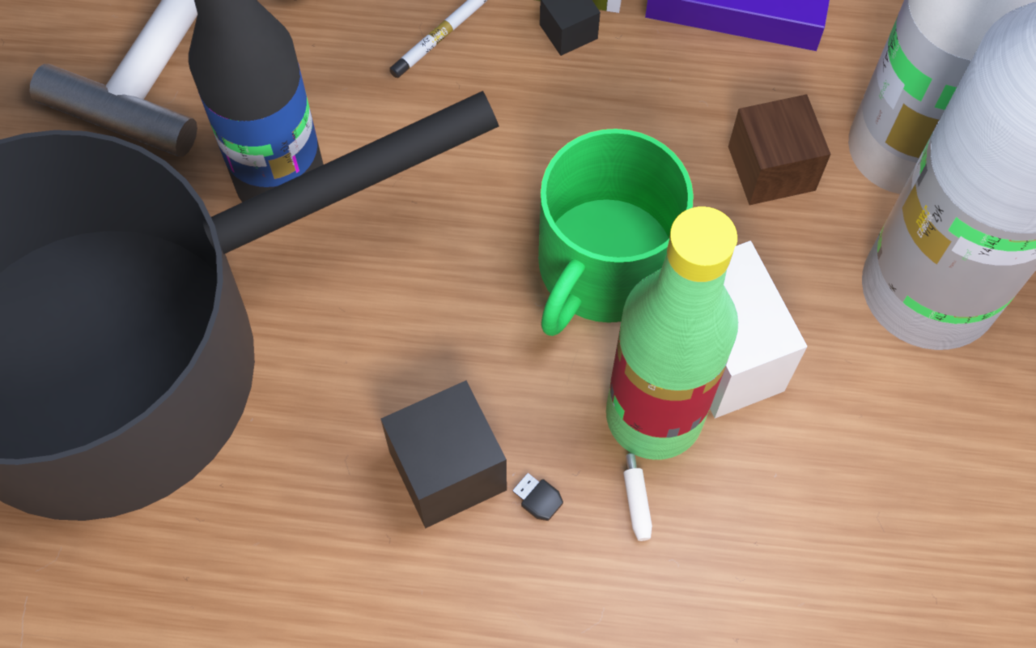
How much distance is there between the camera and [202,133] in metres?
0.900

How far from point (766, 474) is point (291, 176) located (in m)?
0.343

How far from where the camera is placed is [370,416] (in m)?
0.818

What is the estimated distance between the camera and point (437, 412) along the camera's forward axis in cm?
75.7

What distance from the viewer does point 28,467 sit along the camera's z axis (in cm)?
69.1

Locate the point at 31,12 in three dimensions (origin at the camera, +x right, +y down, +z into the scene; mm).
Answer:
(-340, -218, 940)

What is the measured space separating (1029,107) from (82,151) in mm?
515

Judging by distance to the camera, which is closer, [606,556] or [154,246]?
[606,556]

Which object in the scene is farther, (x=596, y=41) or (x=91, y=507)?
(x=596, y=41)

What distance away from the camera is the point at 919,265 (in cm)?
76.7

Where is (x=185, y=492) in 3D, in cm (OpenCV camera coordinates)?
(-19.8, 10.0, 79.8)

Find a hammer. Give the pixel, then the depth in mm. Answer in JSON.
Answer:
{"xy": [129, 86], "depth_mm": 887}

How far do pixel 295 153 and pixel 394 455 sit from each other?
7.70 inches

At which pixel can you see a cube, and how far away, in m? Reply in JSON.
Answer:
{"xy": [569, 23], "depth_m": 0.901}

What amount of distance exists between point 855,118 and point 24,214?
1.746ft

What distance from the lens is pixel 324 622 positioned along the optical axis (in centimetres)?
76.7

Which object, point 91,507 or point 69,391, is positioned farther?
point 69,391

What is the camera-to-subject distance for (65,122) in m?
0.903

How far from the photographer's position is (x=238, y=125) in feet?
2.539
